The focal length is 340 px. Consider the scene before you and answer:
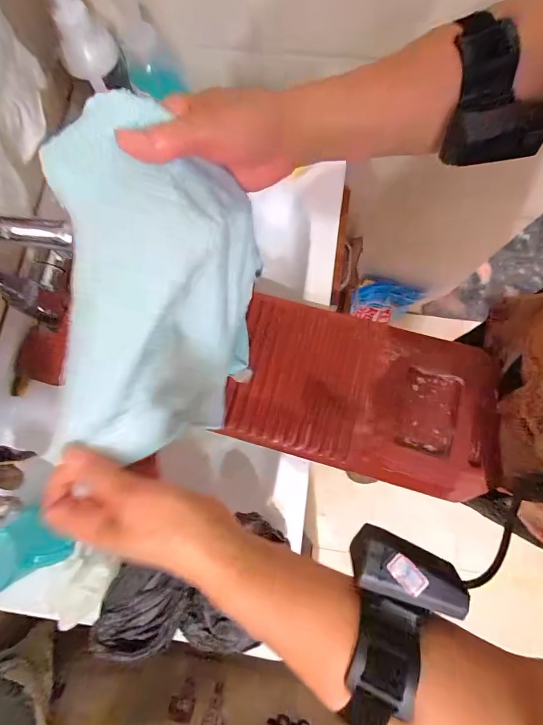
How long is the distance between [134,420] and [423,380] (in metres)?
0.38

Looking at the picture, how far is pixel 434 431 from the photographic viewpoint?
1.472ft

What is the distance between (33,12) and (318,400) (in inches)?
25.42

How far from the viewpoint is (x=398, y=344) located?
0.46 meters

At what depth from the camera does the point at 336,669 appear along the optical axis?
0.20 metres

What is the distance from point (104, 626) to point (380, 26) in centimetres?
86.6

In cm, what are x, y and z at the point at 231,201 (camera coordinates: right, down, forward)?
(-3.3, -13.1, 27.6)

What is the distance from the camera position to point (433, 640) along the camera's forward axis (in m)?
0.21

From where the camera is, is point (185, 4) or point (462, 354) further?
point (185, 4)

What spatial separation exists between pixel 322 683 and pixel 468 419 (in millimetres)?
359

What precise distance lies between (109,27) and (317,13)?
0.973 ft

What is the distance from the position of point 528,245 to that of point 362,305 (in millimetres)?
838

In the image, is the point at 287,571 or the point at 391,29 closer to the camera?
the point at 287,571

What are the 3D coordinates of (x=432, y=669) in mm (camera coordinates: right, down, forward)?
(94, 180, 199)

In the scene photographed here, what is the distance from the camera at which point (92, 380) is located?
0.784 ft

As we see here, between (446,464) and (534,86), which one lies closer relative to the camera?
(534,86)

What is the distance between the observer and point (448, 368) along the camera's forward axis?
0.46 metres

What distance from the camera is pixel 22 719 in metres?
0.38

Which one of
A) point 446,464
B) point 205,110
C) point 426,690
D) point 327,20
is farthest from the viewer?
point 327,20

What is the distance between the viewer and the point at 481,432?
0.44m

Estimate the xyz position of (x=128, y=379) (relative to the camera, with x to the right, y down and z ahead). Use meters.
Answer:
(-0.103, 0.012, 0.244)

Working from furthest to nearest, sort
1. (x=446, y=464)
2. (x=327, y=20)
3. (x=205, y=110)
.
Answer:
1. (x=327, y=20)
2. (x=446, y=464)
3. (x=205, y=110)

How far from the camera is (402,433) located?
0.45m
